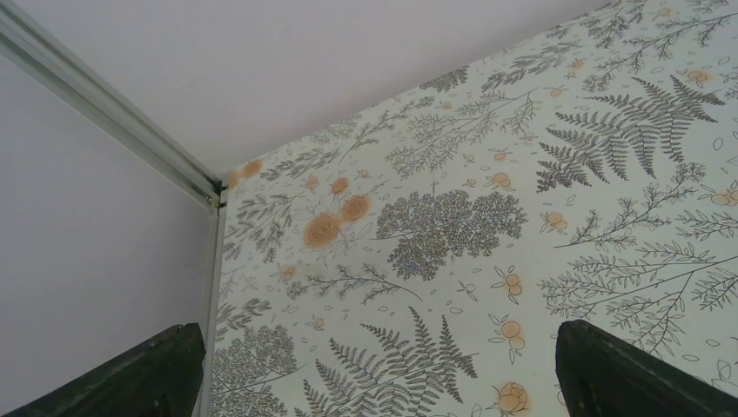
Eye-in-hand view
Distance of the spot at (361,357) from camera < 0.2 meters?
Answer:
nope
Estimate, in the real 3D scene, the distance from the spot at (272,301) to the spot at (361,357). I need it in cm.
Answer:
Roughly 10.8 centimeters.
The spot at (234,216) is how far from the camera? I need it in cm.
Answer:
I'd say 44.0 centimeters.
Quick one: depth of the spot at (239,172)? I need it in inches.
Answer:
The depth is 19.0 inches.
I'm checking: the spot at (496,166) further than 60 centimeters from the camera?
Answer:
nope
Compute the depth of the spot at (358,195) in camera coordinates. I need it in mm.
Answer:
It's roughly 385 millimeters from the lens.
